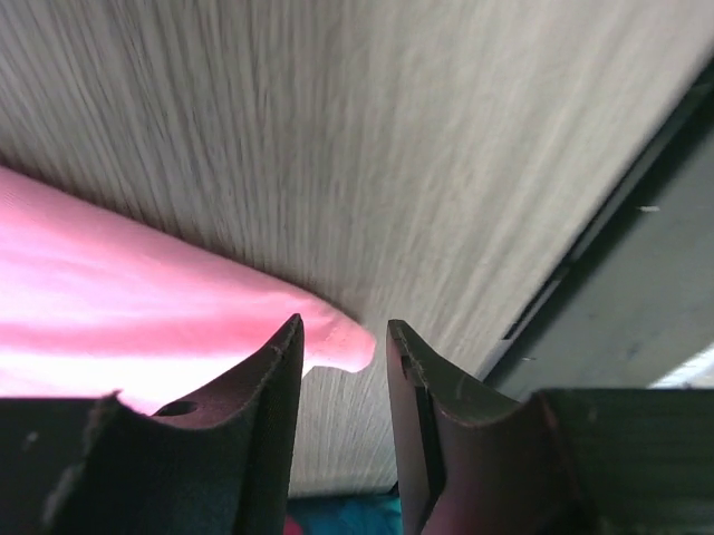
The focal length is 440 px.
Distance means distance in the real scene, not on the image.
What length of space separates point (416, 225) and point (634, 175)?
0.071 m

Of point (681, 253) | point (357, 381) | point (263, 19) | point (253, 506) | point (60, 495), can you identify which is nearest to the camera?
point (60, 495)

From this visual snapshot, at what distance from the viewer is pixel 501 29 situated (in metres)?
0.098

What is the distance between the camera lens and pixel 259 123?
0.358 ft

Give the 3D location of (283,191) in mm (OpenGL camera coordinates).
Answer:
(-21, 23, -127)

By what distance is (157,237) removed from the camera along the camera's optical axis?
0.439 ft

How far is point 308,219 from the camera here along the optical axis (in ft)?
0.449

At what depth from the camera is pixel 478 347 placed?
0.218m

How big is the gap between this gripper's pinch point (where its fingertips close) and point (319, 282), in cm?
2.2

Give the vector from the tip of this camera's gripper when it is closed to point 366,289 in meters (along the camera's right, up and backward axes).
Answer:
(0.007, 0.011, -0.020)

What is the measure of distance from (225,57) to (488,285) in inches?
4.99

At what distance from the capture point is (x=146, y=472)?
0.040 meters

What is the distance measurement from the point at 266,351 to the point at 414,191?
0.211ft

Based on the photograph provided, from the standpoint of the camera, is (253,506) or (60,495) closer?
(60,495)

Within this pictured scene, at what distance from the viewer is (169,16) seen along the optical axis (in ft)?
0.289

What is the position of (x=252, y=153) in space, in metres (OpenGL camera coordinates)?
(-0.028, 0.031, -0.116)

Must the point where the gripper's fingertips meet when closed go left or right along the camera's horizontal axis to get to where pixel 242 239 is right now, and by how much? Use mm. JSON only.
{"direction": "left", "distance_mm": 34}

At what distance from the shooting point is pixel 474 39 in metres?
0.099

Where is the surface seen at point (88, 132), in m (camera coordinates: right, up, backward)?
(-0.066, 0.034, -0.106)

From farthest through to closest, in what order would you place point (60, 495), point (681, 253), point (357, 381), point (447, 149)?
point (357, 381) > point (681, 253) > point (447, 149) > point (60, 495)

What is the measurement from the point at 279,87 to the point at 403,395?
7.7 cm

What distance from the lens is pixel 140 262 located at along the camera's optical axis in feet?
0.450

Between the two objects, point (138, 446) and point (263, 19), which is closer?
point (138, 446)

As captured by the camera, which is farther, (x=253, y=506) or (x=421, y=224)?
(x=421, y=224)

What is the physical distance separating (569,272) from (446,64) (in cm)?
10.9

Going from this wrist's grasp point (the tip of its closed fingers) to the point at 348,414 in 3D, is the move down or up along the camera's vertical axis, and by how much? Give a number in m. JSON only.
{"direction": "down", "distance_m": 0.070}

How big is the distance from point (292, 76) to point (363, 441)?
27.2 centimetres
